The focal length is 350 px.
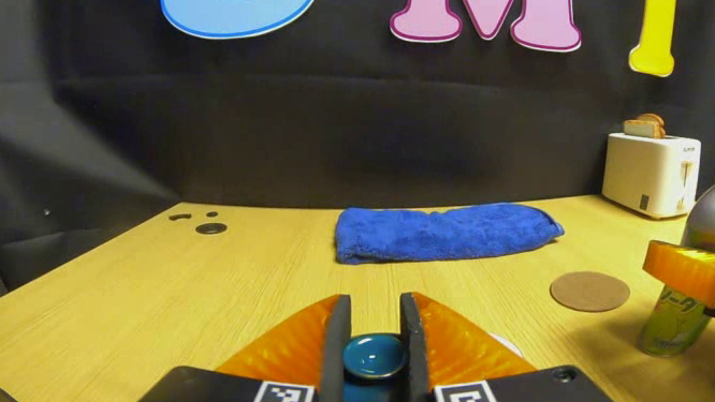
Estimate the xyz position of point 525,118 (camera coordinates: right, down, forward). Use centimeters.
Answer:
(32.0, -16.8, 57.2)

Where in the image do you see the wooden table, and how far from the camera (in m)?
(140, 295), 0.323 m

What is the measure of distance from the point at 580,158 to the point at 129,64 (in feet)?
3.082

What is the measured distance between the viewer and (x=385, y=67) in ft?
1.715

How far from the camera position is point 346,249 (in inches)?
18.21

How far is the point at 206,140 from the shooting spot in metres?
0.584

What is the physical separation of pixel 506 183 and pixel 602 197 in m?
0.268

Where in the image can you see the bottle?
(713, 221)

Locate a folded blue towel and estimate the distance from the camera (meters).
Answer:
[447, 233], 0.492 meters

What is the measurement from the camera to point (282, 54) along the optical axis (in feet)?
1.653

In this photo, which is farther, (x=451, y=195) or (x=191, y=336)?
(x=451, y=195)

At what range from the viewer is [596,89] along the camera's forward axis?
53.7 centimetres

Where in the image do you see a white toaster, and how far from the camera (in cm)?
(651, 174), 46.1 cm

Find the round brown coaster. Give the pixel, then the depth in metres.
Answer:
(591,292), 0.315 metres

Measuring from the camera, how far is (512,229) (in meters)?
0.495

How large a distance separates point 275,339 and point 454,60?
22.07 inches

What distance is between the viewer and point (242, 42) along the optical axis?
487 millimetres

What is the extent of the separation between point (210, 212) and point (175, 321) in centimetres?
38.7

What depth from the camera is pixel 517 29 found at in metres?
0.482

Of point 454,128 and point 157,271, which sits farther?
point 454,128

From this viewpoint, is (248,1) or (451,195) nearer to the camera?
(248,1)

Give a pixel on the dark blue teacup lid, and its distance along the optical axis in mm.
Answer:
(375,356), 104 mm

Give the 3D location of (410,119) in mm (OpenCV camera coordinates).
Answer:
(93, -160, 572)
